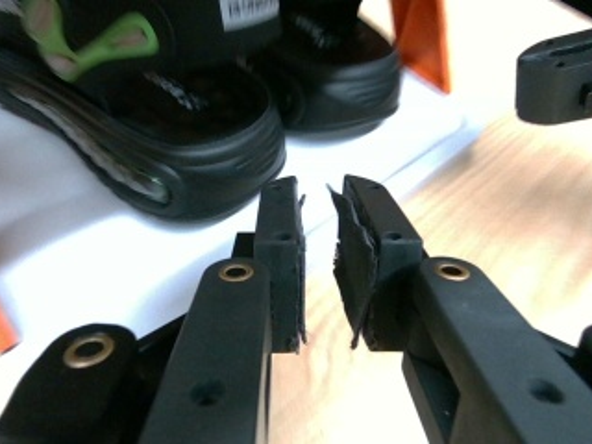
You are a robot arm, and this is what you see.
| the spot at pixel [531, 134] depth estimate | 26.4 centimetres |
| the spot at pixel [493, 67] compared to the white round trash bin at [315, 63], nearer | not visible |
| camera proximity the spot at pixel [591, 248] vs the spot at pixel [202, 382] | the spot at pixel [202, 382] |
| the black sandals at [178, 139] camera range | 13.7 centimetres |
